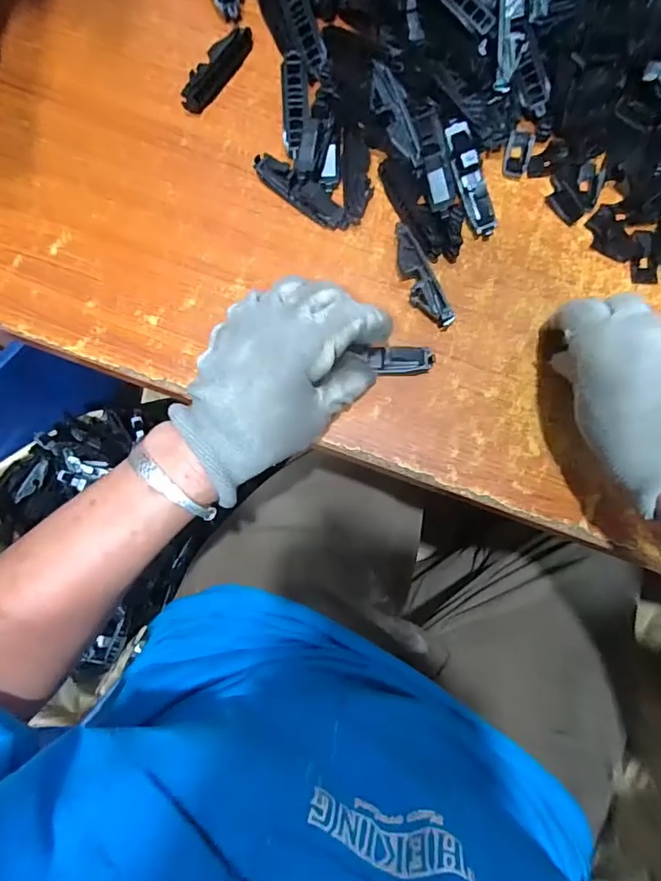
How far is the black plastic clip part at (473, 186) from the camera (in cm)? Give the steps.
Opposite edges: (455, 120), (485, 238)
True size ≈ 8.7 cm
Size in pixels = √((485 − 455)² + (238 − 120)²) = 122 px
Focal length ≈ 490 px
Depth = focal length × true size ÷ size in pixels = 490 × 8.7 ÷ 122 = 34.9 cm
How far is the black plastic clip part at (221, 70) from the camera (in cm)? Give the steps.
Opposite edges: (250, 28), (184, 108)
True size ≈ 8.0 cm
Size in pixels = √((250 − 184)² + (108 − 28)²) = 104 px
Depth = focal length × true size ÷ size in pixels = 490 × 8.0 ÷ 104 = 37.7 cm
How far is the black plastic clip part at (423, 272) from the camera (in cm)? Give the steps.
Opposite edges: (397, 224), (448, 328)
True size ≈ 8.3 cm
Size in pixels = √((448 − 397)² + (328 − 224)²) = 116 px
Depth = focal length × true size ÷ size in pixels = 490 × 8.3 ÷ 116 = 35.1 cm
